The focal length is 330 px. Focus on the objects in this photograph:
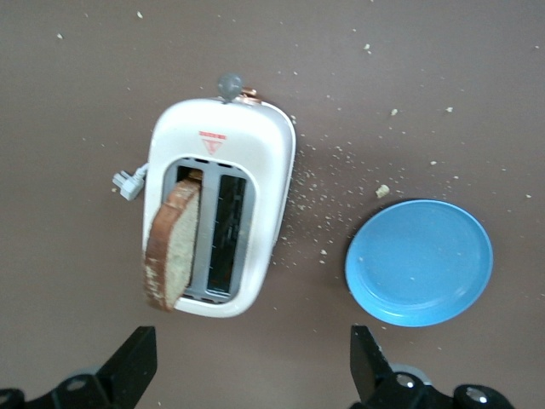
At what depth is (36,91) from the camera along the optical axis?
1.492 ft

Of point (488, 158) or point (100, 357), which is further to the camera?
point (100, 357)

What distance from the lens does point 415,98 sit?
414 mm

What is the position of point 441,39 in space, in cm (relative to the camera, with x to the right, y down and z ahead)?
(19.9, -20.2, 39.1)

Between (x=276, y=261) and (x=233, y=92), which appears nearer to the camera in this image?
(x=233, y=92)

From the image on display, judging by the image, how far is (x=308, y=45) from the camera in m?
0.407

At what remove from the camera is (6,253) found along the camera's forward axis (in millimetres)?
545

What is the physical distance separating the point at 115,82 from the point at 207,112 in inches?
9.26

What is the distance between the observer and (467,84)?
404mm

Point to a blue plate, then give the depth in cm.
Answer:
(419,262), 47.7 cm

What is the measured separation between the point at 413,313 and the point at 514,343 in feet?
0.566

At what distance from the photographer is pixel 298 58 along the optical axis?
0.412 m

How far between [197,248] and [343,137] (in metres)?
0.240

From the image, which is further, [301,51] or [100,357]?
[100,357]

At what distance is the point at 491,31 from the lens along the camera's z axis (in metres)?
0.384

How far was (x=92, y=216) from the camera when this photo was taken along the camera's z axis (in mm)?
509

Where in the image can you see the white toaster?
(265,170)

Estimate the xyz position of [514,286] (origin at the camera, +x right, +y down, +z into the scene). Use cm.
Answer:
(35.2, 11.5, 48.0)

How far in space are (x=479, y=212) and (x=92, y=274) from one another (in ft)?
1.973
